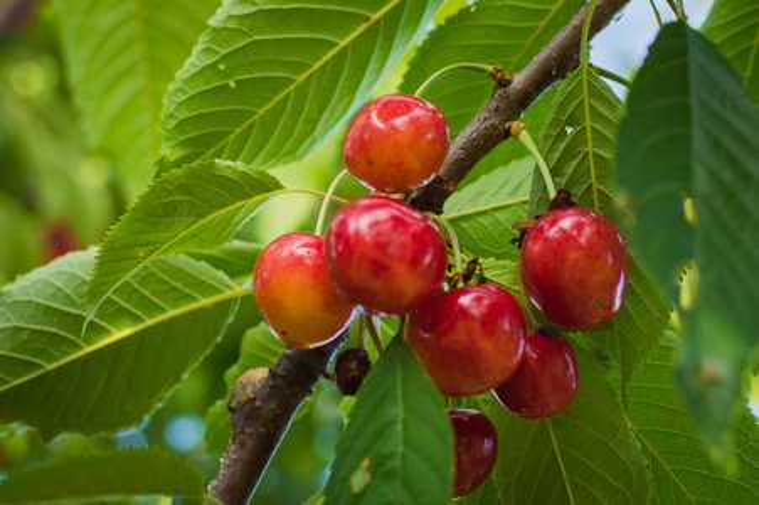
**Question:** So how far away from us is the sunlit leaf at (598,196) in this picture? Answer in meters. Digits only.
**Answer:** 0.239

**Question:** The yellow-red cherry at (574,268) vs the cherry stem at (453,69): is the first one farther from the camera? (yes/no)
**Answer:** No.

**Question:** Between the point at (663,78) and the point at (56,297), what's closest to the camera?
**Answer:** point at (663,78)

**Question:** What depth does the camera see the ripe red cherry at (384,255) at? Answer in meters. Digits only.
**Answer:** 0.193

